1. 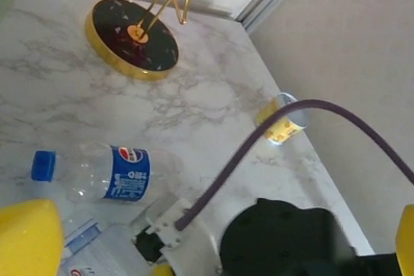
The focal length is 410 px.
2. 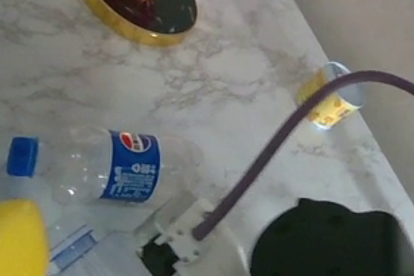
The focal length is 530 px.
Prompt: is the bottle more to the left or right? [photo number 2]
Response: left

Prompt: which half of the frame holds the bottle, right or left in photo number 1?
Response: left

